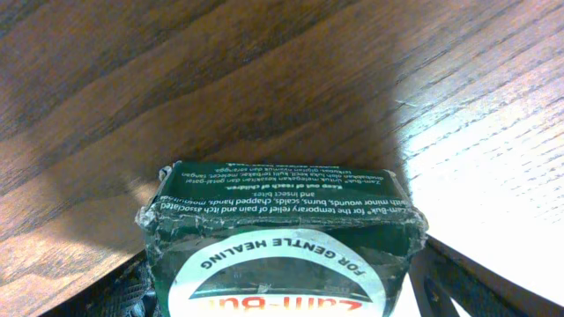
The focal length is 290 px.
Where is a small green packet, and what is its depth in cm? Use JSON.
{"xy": [285, 239], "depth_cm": 6.2}
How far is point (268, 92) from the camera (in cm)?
7.3
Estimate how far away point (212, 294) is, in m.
0.068
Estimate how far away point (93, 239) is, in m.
0.094
